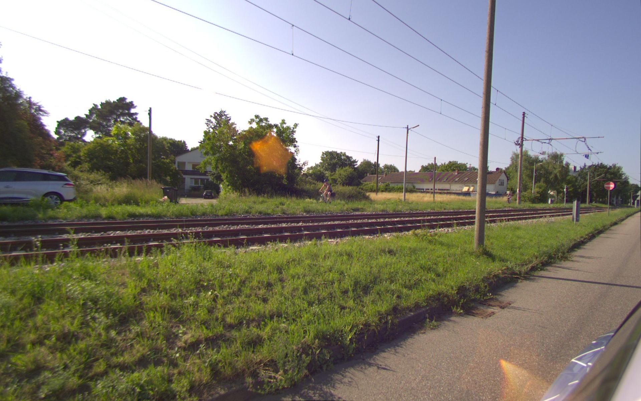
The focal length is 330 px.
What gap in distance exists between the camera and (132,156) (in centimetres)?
3199

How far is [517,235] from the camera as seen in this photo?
33.5 ft

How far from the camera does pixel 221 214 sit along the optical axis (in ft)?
38.2

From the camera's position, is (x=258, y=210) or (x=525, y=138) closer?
(x=258, y=210)

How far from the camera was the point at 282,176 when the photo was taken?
35.5 meters

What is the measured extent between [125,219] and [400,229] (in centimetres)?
792

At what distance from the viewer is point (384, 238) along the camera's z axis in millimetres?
7275

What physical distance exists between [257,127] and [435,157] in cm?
2811

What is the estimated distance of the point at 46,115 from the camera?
2003 cm

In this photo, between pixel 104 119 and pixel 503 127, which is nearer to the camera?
pixel 503 127

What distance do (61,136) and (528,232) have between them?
8672 centimetres

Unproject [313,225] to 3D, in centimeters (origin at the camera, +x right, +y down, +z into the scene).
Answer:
(-8, 78, 936)

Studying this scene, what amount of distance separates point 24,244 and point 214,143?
2763 centimetres

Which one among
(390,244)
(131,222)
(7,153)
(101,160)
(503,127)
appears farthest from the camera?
(101,160)

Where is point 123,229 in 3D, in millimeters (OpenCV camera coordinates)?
(-4382, 713, 7547)

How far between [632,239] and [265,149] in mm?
28264

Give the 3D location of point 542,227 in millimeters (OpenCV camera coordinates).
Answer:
(9361, 1205, 13726)

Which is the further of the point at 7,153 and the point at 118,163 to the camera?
the point at 118,163

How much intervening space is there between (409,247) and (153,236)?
505cm

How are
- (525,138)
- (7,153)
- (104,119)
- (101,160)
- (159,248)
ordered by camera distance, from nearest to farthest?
(159,248)
(7,153)
(101,160)
(525,138)
(104,119)

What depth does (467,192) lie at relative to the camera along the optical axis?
76469mm

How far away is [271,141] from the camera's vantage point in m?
33.7

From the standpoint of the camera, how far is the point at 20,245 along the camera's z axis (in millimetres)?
5198
